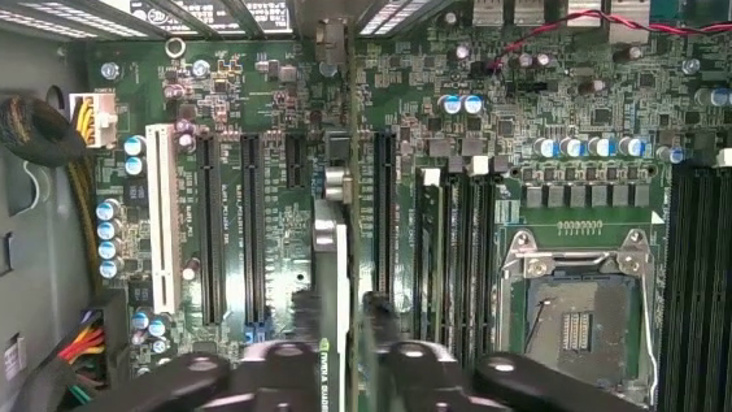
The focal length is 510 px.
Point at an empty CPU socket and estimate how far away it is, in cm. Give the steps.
Pixel: (578, 322)
Endpoints: (528, 331), (637, 331)
Span in the image = 637 - 528 = 109 px
True span ≈ 5.4 cm
Depth = focal length × true span / span in the image = 510 × 5.4 / 109 = 25.3 cm
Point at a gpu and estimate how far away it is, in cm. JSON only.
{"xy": [331, 263], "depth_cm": 17.1}
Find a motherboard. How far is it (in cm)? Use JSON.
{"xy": [265, 95], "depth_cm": 23.5}
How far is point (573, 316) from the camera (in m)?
0.25
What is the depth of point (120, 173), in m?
0.24
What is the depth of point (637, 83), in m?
0.24
